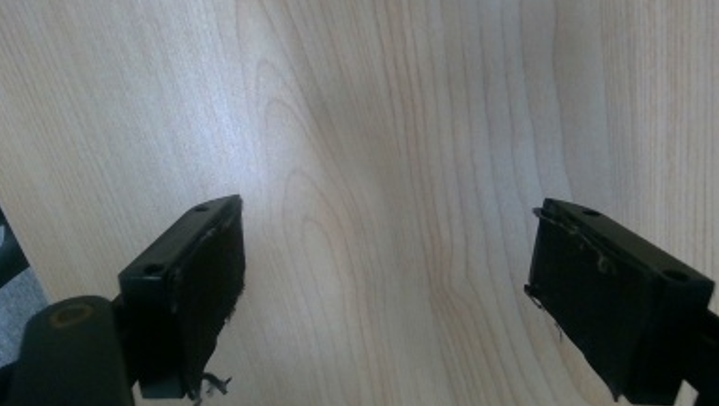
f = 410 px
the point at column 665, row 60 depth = 0.165 m
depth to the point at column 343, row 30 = 0.156 m
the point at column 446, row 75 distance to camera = 0.162 m
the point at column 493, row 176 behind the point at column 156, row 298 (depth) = 0.110 m
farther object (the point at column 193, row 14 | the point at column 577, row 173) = the point at column 577, row 173
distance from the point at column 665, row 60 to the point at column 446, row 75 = 0.088 m
